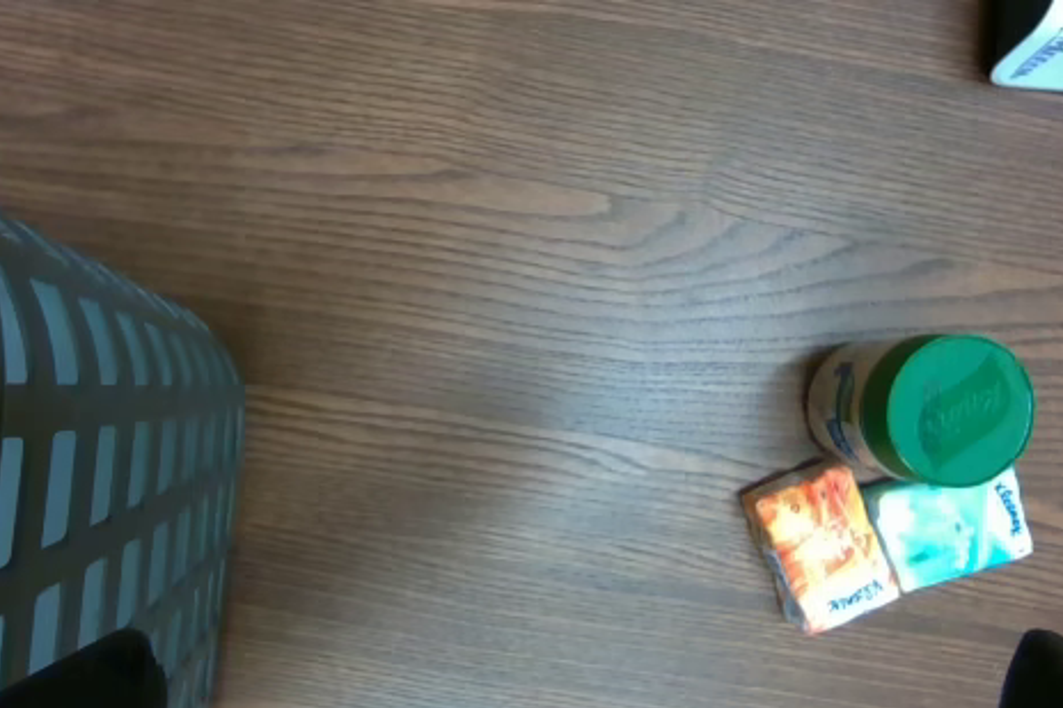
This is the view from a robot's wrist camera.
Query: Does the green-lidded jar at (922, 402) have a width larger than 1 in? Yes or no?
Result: yes
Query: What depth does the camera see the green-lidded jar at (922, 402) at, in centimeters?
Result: 30.9 cm
